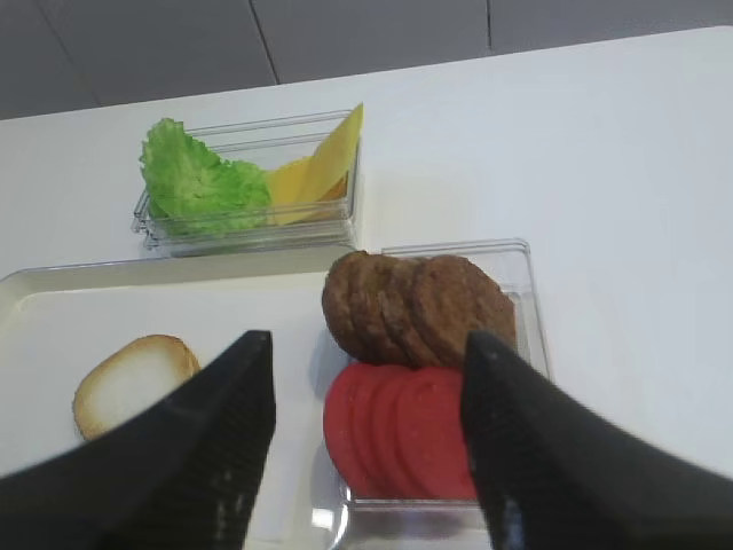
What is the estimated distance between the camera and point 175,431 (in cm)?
7.6

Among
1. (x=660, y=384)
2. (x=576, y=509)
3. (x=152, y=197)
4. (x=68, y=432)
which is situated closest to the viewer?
(x=576, y=509)

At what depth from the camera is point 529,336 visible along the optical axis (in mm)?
423

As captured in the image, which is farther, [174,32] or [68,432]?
[174,32]

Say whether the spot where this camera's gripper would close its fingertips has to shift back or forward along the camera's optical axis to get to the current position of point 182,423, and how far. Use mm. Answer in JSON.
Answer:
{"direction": "back", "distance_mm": 44}

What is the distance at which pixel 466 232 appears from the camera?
511mm

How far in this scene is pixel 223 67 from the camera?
3.155 ft

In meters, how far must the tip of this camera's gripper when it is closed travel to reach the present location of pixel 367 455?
0.229

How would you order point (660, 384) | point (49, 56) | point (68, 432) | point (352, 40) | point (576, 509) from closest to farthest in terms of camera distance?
1. point (576, 509)
2. point (660, 384)
3. point (68, 432)
4. point (352, 40)
5. point (49, 56)

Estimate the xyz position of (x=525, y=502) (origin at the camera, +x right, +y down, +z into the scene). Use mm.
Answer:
(22, 34, 79)

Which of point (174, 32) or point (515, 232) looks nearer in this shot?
point (515, 232)

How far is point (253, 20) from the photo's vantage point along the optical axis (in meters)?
0.897

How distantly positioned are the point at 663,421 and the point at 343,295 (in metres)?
0.226

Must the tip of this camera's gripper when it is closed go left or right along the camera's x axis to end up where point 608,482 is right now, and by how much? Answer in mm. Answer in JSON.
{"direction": "right", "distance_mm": 26}

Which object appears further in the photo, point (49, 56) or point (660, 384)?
point (49, 56)

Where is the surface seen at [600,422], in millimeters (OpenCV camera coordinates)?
(33, 23, 80)

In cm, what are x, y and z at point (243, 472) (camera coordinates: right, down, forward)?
(-2.2, 3.8, 9.8)

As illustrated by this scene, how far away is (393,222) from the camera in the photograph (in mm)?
535

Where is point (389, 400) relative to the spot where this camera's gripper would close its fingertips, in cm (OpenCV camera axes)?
(1.3, 6.4, 22.8)

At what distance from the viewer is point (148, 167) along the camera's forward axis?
49.0 cm

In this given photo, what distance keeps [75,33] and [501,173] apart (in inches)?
31.61

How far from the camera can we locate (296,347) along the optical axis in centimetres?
45.7

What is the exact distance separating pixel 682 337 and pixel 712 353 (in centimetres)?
2.1

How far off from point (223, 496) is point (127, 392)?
15.29 inches

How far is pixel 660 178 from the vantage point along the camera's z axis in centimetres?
51.3

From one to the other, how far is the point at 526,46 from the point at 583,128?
0.349 meters

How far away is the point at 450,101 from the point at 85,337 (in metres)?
0.458
